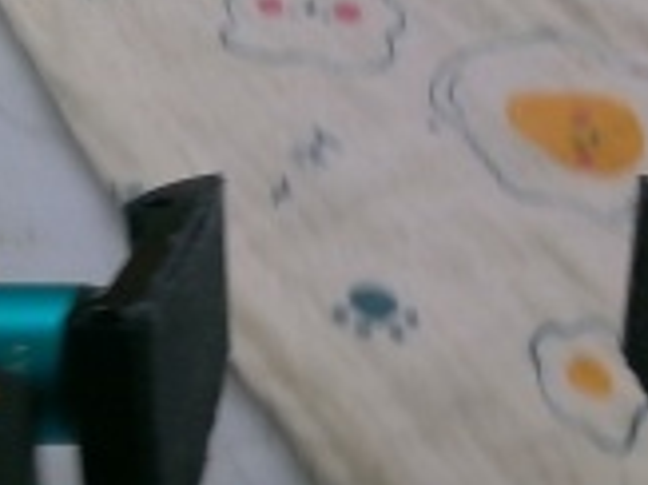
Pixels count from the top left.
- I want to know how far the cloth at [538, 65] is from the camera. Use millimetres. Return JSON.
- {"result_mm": 252}
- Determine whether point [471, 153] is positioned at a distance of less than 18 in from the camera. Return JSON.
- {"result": true}
